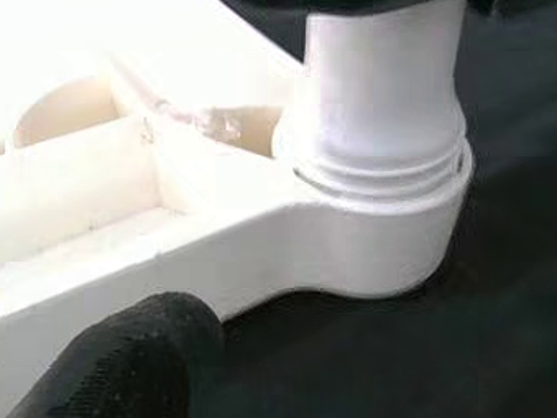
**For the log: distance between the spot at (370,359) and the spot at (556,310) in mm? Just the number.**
68

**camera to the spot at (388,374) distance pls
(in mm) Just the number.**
195

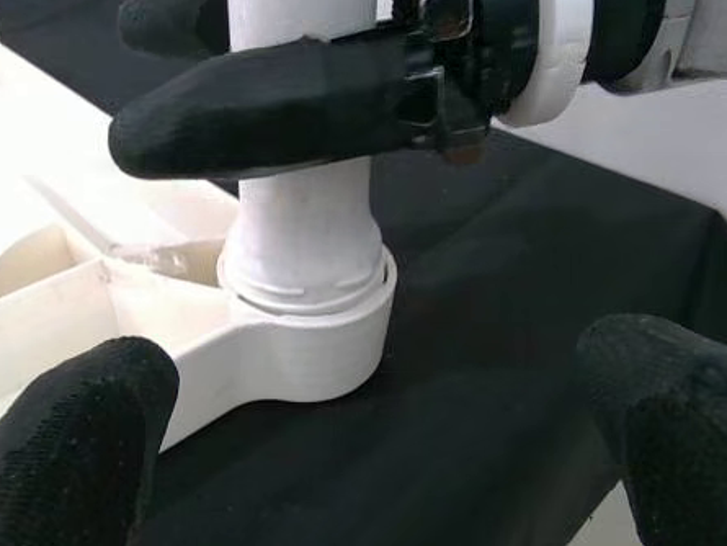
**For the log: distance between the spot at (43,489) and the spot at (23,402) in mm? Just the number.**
23

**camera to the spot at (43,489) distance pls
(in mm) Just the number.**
60

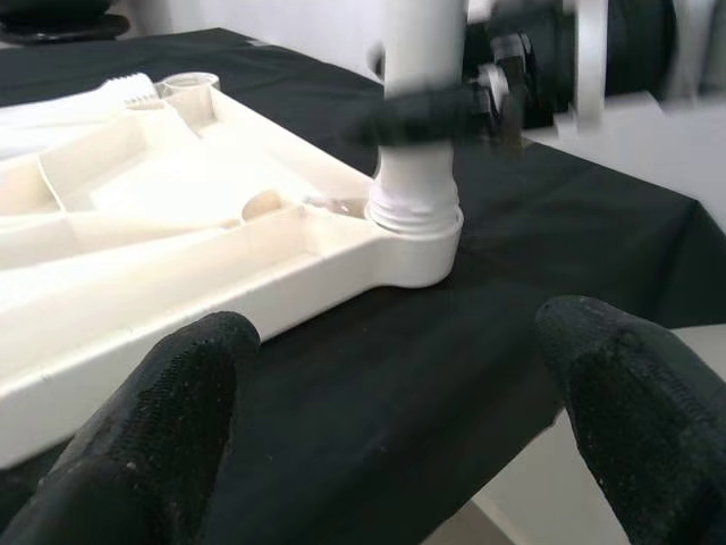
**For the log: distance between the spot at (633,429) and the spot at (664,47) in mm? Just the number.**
155

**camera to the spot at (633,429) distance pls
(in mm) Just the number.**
67

